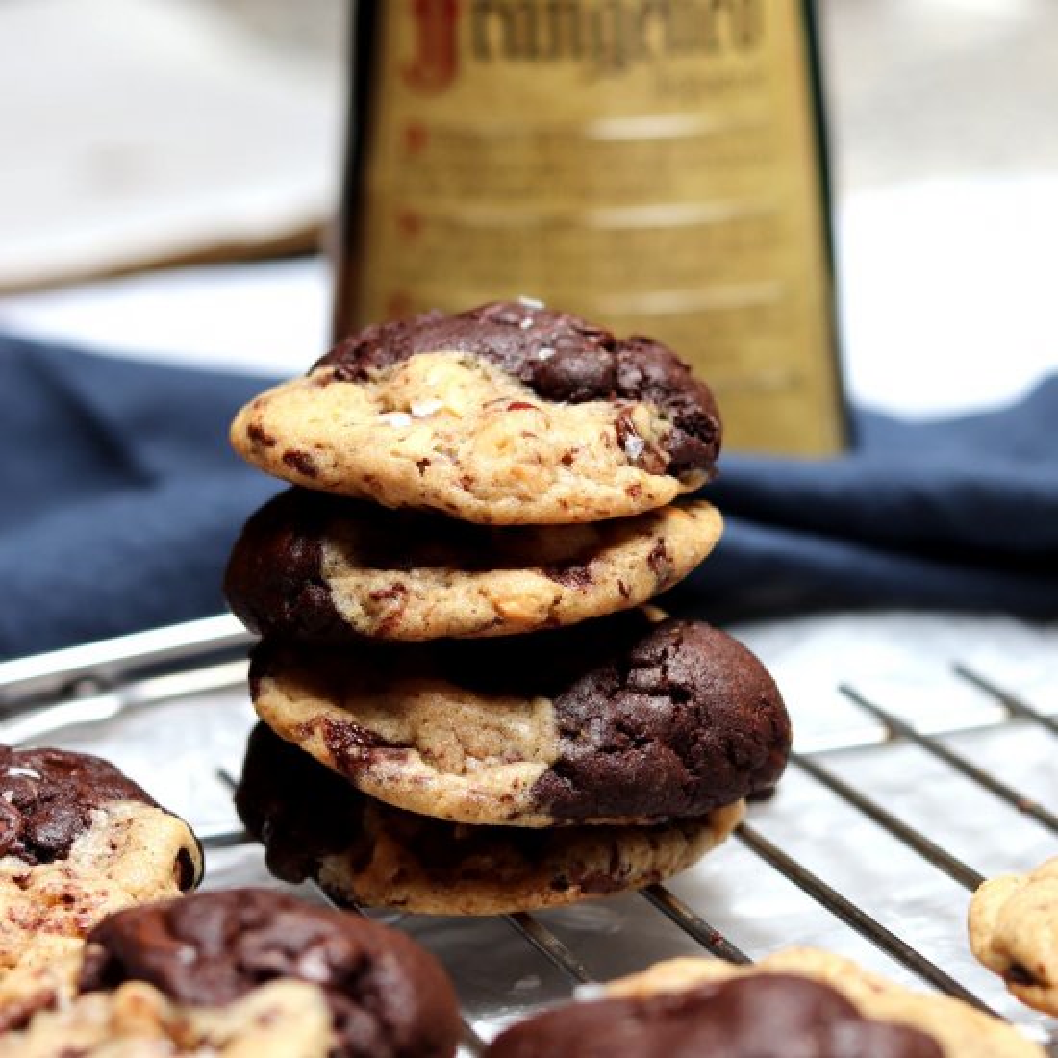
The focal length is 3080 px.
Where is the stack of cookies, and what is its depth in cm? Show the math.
Pixel: (491, 618)
Endpoints: (456, 318), (520, 906)
Size in pixels = √((520 − 456)² + (906 − 318)²) = 591 px
True size ≈ 7.5 cm
Depth = focal length × true size ÷ size in pixels = 3080 × 7.5 ÷ 591 = 39.1 cm
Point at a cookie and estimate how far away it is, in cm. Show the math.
Pixel: (535, 722)
Endpoints: (254, 706), (789, 730)
Size in pixels = √((789 − 254)² + (730 − 706)²) = 536 px
True size ≈ 6.8 cm
Depth = focal length × true size ÷ size in pixels = 3080 × 6.8 ÷ 536 = 39.1 cm
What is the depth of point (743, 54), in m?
0.53
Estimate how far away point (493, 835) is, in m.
0.40
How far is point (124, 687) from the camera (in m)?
0.50
